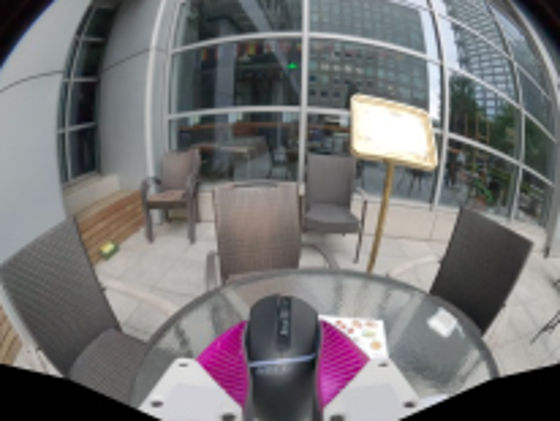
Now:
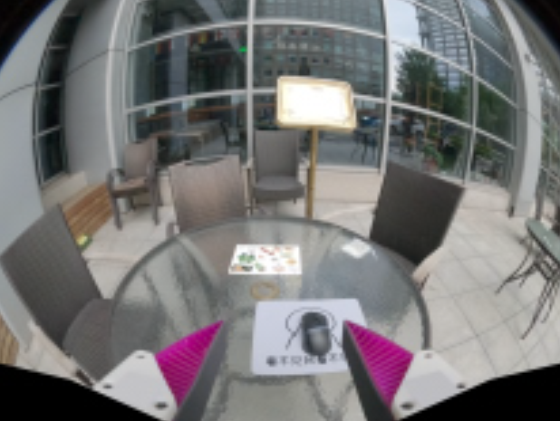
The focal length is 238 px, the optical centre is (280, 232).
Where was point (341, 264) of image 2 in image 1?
[427, 344]
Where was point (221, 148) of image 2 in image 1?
[266, 166]
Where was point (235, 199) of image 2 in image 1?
[288, 232]
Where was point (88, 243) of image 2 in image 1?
[114, 251]
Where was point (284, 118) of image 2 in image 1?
[359, 145]
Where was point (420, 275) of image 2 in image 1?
[489, 345]
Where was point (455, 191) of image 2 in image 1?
[523, 245]
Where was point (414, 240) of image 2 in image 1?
[478, 296]
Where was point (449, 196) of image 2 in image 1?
[518, 251]
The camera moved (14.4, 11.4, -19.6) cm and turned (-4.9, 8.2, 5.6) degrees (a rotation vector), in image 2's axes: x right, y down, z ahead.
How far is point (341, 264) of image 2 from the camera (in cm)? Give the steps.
In image 1: (427, 344)
Lens distortion: too large to triangulate
Depth by eye ≈ 73.2 cm
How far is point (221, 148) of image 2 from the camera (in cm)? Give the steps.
In image 1: (266, 166)
Lens distortion: too large to triangulate
Depth by eye ≈ 292.3 cm
